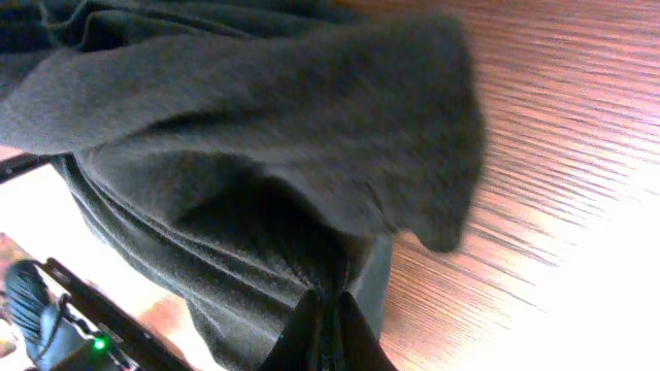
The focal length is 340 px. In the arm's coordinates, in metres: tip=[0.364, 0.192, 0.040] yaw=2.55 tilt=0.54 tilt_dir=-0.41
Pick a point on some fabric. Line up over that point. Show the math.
Fabric: at (258, 128)
Where the gripper would land: (398, 210)
Gap right in the image ~ -0.055 m
Gap up in the image ~ 0.030 m
Image right, in the arm's axes = (cos(yaw), sin(yaw)) = (cos(2.55), sin(2.55)) = (-0.830, 0.558)
Image up, in the arm's axes = (-sin(yaw), cos(yaw)) = (-0.558, -0.830)
Move = gap right * image right + gap up * image up = -0.055 * (-0.830, 0.558) + 0.030 * (-0.558, -0.830) = (0.029, -0.056) m
Target = tip + move = (0.364, 0.192) + (0.029, -0.056) = (0.393, 0.136) m
Distance to move = sqrt(0.029**2 + (-0.056)**2) = 0.063 m
Lined up before the move (within 0.02 m)? 0.063 >= 0.02, so no
